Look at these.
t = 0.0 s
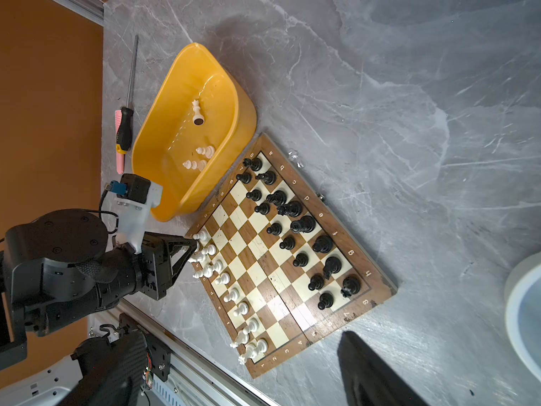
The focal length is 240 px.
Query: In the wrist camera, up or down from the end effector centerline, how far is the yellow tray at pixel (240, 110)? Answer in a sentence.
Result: To bring the jaws onto the yellow tray at pixel (240, 110) vertically in the wrist view, the gripper should travel 5.3 centimeters up.
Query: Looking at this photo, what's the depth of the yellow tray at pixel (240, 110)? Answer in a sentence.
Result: The yellow tray at pixel (240, 110) lies at roughly 29.9 centimeters from the camera.
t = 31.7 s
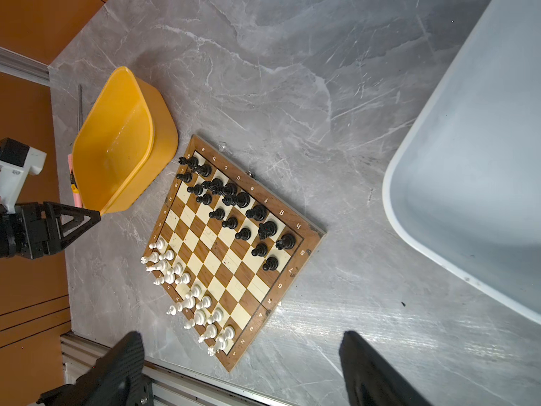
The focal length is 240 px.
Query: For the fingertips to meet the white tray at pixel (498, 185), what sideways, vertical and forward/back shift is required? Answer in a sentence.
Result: Measured from the fingertips in the gripper frame, the white tray at pixel (498, 185) lies 22.1 centimeters right, 1.1 centimeters up and 12.4 centimeters forward.
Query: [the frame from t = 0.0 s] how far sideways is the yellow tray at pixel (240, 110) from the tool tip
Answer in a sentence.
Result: To be in line with the yellow tray at pixel (240, 110), the fingertips should slide 0.3 centimeters right.
